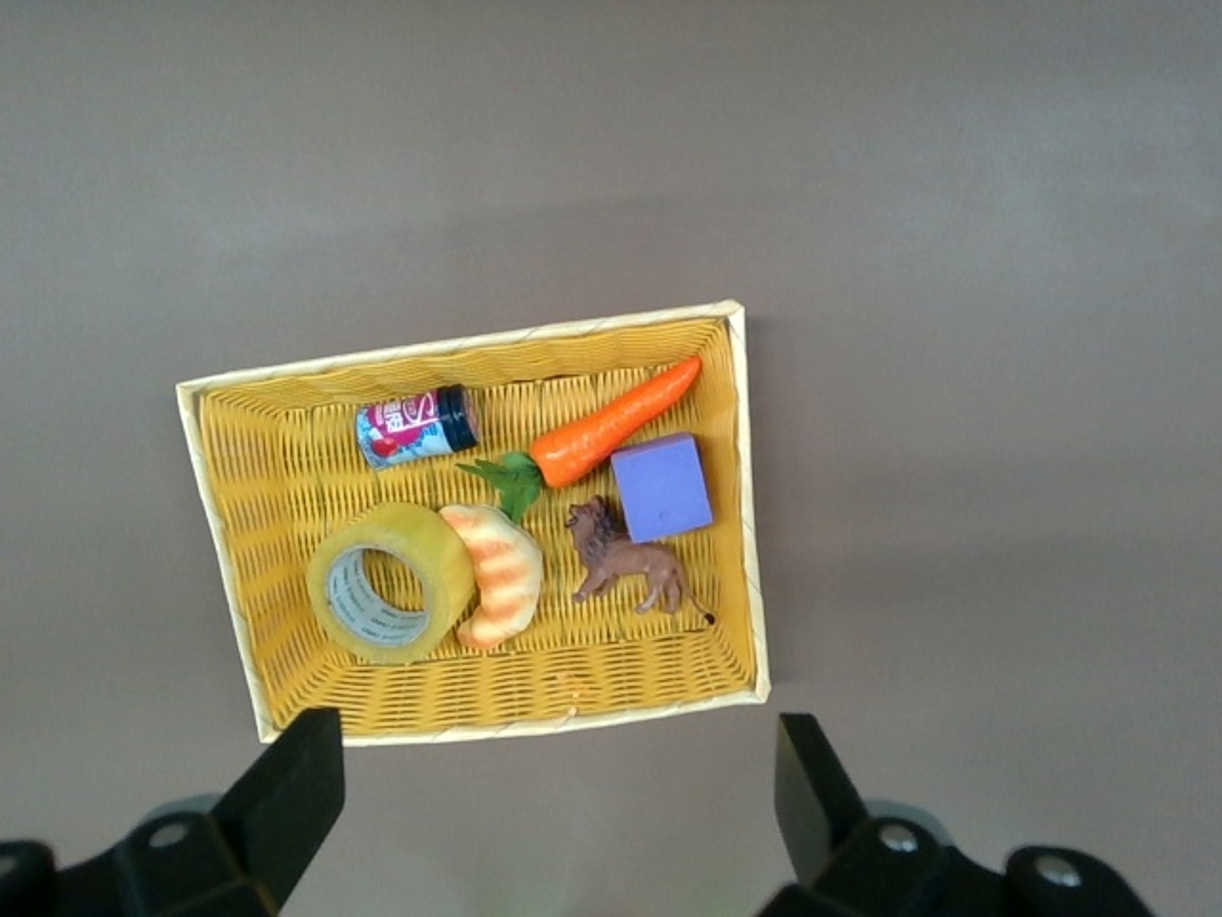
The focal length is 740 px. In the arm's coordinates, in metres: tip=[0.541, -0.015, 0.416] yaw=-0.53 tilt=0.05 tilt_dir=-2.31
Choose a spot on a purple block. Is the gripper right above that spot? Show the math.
Purple block: pixel (659, 476)
Where the gripper would land: (600, 458)
Offset right in the image ≈ 0.041 m
Offset up in the image ≈ -0.009 m
Image right, in the arm's axes = (cos(yaw), sin(yaw)) = (cos(-0.53), sin(-0.53)) = (0.863, -0.506)
Image up, in the arm's axes = (-sin(yaw), cos(yaw)) = (0.506, 0.863)
Move = offset right * image right + offset up * image up = 0.041 * (0.863, -0.506) + (-0.009) * (0.506, 0.863) = (0.031, -0.029) m
Target = tip + move = (0.541, -0.015) + (0.031, -0.029) = (0.572, -0.044) m
Length of the move = sqrt(0.031^2 + (-0.029)^2) = 0.042 m
Lined up (within 0.02 m)? 0.042 >= 0.02, so no
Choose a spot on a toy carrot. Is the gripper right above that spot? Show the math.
Toy carrot: pixel (566, 453)
Where the gripper would land: (600, 458)
Offset right in the image ≈ -0.024 m
Offset up in the image ≈ 0.004 m
Image right, in the arm's axes = (cos(yaw), sin(yaw)) = (cos(-0.53), sin(-0.53)) = (0.863, -0.506)
Image up, in the arm's axes = (-sin(yaw), cos(yaw)) = (0.506, 0.863)
Move = offset right * image right + offset up * image up = -0.024 * (0.863, -0.506) + 0.004 * (0.506, 0.863) = (-0.019, 0.016) m
Target = tip + move = (0.541, -0.015) + (-0.019, 0.016) = (0.522, 0.001) m
Length of the move = sqrt((-0.019)^2 + 0.016^2) = 0.025 m
Lined up (within 0.02 m)? 0.025 >= 0.02, so no
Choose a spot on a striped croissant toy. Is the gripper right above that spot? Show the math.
Striped croissant toy: pixel (506, 558)
Where the gripper would land: (600, 458)
Offset right in the image ≈ -0.071 m
Offset up in the image ≈ -0.074 m
Image right, in the arm's axes = (cos(yaw), sin(yaw)) = (cos(-0.53), sin(-0.53)) = (0.863, -0.506)
Image up, in the arm's axes = (-sin(yaw), cos(yaw)) = (0.506, 0.863)
Move = offset right * image right + offset up * image up = -0.071 * (0.863, -0.506) + (-0.074) * (0.506, 0.863) = (-0.099, -0.028) m
Target = tip + move = (0.541, -0.015) + (-0.099, -0.028) = (0.442, -0.043) m
Length of the move = sqrt((-0.099)^2 + (-0.028)^2) = 0.103 m
Lined up (within 0.02 m)? 0.103 >= 0.02, so no
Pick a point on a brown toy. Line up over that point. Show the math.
Brown toy: pixel (604, 545)
Where the gripper would land: (600, 458)
Offset right in the image ≈ 0.001 m
Offset up in the image ≈ -0.067 m
Image right, in the arm's axes = (cos(yaw), sin(yaw)) = (cos(-0.53), sin(-0.53)) = (0.863, -0.506)
Image up, in the arm's axes = (-sin(yaw), cos(yaw)) = (0.506, 0.863)
Move = offset right * image right + offset up * image up = 0.001 * (0.863, -0.506) + (-0.067) * (0.506, 0.863) = (-0.033, -0.058) m
Target = tip + move = (0.541, -0.015) + (-0.033, -0.058) = (0.508, -0.073) m
Length of the move = sqrt((-0.033)^2 + (-0.058)^2) = 0.067 m
Lined up to begin with (within 0.02 m)? 0.067 >= 0.02, so no
